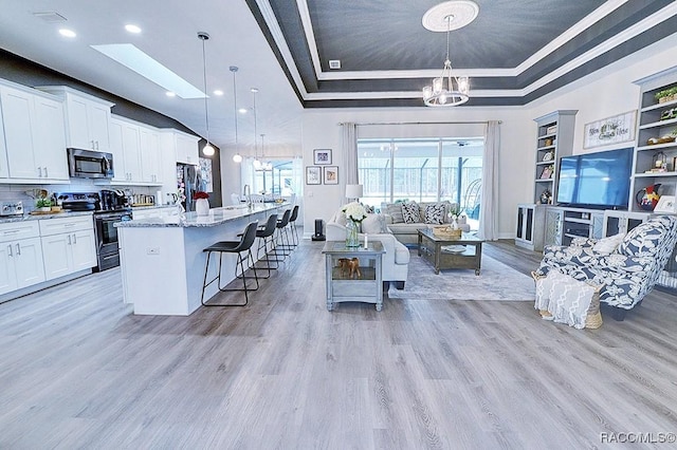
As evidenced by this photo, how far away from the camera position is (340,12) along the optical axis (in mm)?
4137

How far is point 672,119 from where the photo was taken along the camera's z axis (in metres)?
3.77

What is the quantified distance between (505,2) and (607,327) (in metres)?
3.89

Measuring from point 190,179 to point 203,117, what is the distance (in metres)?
1.55

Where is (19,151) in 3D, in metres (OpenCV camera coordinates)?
(-3.93, -0.90, 3.86)

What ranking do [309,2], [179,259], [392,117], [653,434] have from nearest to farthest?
1. [653,434]
2. [179,259]
3. [309,2]
4. [392,117]

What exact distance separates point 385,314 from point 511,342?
1.10 meters

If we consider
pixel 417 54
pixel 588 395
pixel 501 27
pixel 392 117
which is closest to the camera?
pixel 588 395

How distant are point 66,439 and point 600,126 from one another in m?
7.36

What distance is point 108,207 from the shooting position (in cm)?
522

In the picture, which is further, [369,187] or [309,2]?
[369,187]

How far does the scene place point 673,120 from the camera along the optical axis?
3701 mm

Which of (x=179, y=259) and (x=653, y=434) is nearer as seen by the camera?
(x=653, y=434)

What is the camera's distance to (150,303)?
3.15 meters

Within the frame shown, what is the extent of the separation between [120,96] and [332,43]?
166 inches

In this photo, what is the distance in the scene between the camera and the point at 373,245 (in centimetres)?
337

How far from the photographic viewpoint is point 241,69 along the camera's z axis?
15.3 ft

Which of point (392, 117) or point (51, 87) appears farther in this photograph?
point (392, 117)

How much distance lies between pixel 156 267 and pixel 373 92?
5721mm

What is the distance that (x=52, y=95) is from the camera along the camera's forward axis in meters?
4.26

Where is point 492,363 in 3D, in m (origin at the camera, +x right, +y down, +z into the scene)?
(1.10, 0.99, 2.24)

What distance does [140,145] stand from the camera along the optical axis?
20.1ft

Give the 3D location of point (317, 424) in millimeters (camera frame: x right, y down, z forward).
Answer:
(-111, 1069, 1681)
